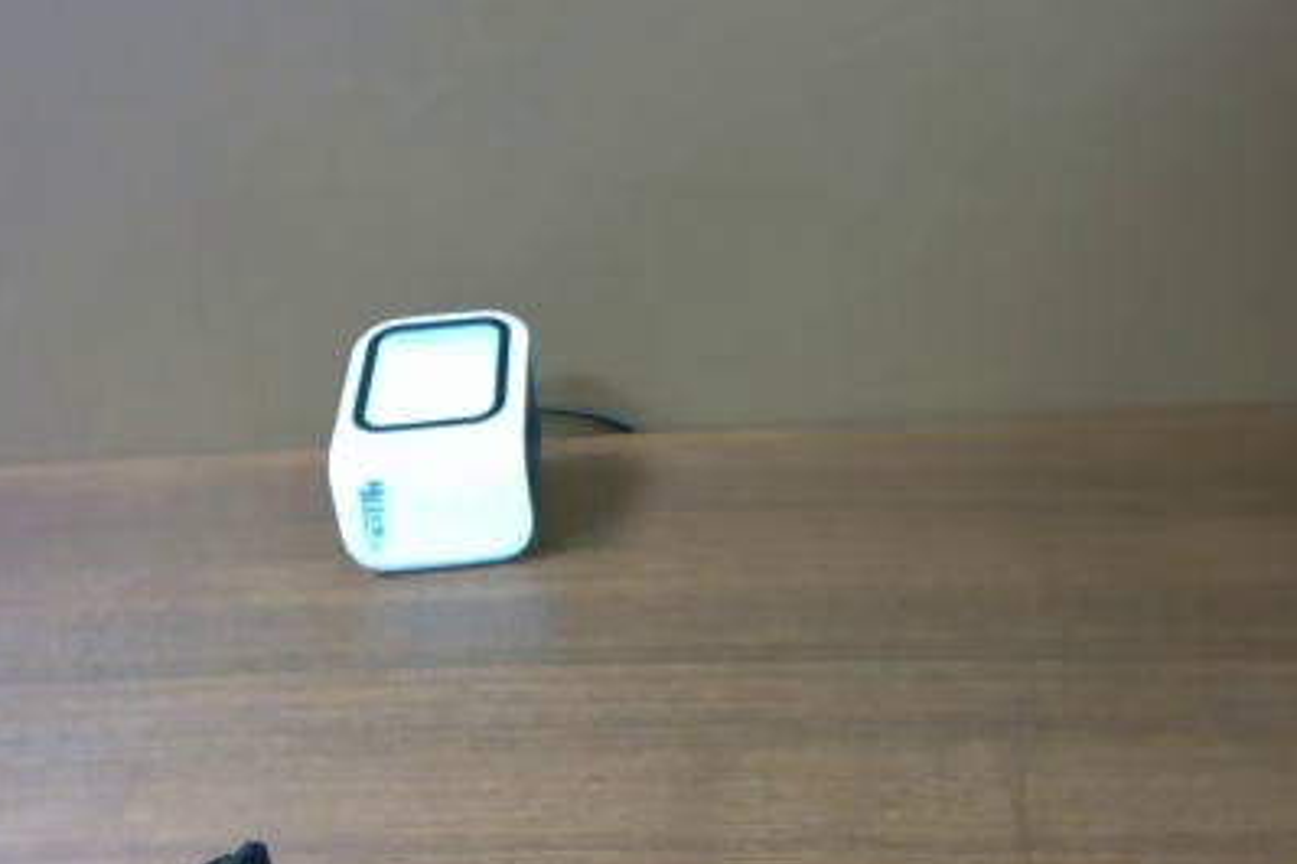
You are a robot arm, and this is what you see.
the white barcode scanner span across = 93 millimeters
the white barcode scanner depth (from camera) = 485 millimeters
